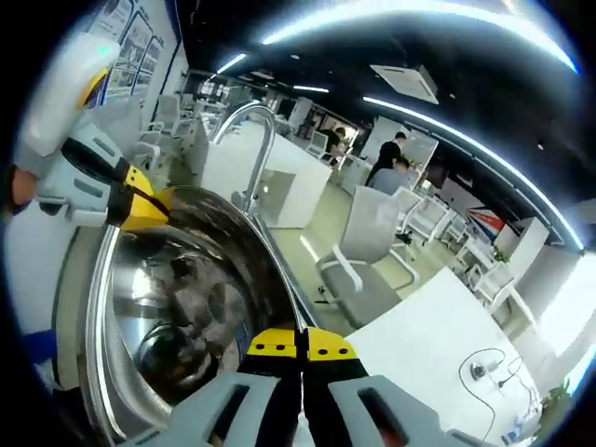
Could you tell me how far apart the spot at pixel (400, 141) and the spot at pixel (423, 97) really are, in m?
0.95 m
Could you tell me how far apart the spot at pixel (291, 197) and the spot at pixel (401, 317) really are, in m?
1.52 m
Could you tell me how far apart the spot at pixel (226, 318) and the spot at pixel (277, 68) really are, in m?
5.77 m
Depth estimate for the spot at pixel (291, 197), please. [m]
1.85 m
